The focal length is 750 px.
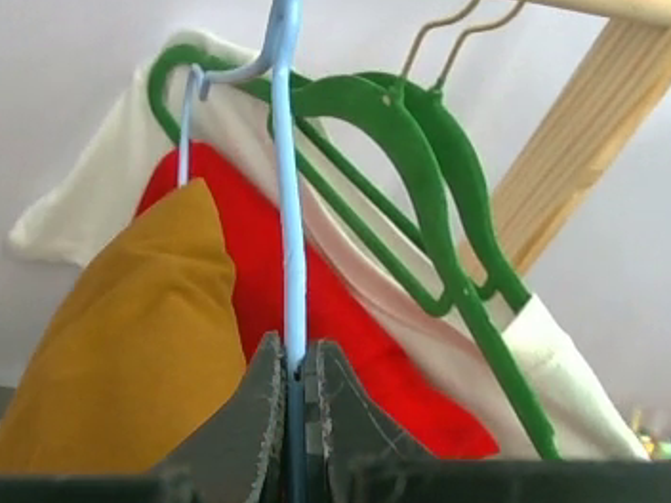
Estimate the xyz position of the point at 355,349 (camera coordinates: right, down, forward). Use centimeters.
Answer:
(0.9, 4.7, 36.0)

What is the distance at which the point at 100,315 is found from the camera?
0.830 ft

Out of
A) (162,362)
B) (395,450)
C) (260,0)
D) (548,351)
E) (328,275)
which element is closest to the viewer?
(395,450)

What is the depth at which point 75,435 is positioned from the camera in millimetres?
225

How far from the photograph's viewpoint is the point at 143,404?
22.6cm

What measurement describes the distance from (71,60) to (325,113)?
0.228 meters

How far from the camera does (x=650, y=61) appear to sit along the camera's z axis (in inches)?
14.93

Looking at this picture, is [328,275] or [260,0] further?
[260,0]

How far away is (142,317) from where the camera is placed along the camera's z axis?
9.82 inches

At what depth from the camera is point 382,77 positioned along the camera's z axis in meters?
0.358

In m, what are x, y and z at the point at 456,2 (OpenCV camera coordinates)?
(0.082, -0.169, 0.513)

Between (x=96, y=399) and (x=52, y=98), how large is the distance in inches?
13.84

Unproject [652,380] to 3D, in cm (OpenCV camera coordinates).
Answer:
(34.7, 14.1, 82.1)

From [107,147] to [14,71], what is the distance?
79 millimetres

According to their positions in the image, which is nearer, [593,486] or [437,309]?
[593,486]

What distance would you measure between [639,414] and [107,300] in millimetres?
747

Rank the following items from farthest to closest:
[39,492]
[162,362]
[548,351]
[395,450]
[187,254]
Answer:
1. [548,351]
2. [187,254]
3. [162,362]
4. [395,450]
5. [39,492]

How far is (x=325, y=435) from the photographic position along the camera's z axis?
95 millimetres

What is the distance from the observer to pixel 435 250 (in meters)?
0.343

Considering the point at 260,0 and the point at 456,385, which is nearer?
the point at 456,385

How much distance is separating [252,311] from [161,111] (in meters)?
0.174

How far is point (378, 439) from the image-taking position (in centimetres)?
9.5

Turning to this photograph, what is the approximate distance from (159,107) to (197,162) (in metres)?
0.062
